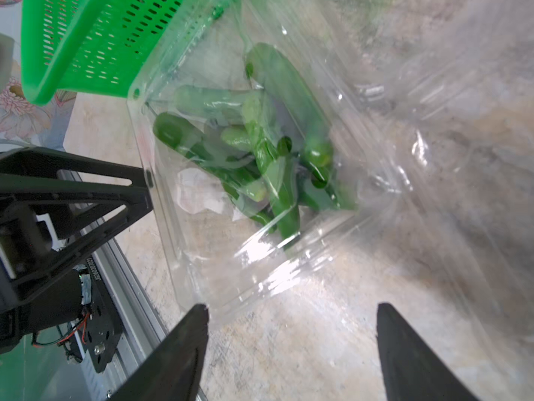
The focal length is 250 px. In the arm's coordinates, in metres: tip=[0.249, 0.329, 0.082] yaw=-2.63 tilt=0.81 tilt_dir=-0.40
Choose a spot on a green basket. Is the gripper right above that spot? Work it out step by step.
Green basket: pixel (98, 11)
Where the gripper would land: (355, 283)
Gap right in the picture ≈ -0.160 m
Gap up in the picture ≈ 0.179 m
Picture right, in the arm's axes = (cos(yaw), sin(yaw)) = (cos(-2.63), sin(-2.63)) = (-0.872, -0.490)
Picture up, in the arm's axes = (-sin(yaw), cos(yaw)) = (0.490, -0.872)
Move = gap right × picture right + gap up × picture up = -0.160 × (-0.872, -0.490) + 0.179 × (0.490, -0.872) = (0.227, -0.078) m
Target = tip + move = (0.249, 0.329) + (0.227, -0.078) = (0.476, 0.251) m
Length of the move = √(0.227² + (-0.078)²) = 0.240 m
Lined up (within 0.02 m)? 0.240 ≥ 0.02, so no
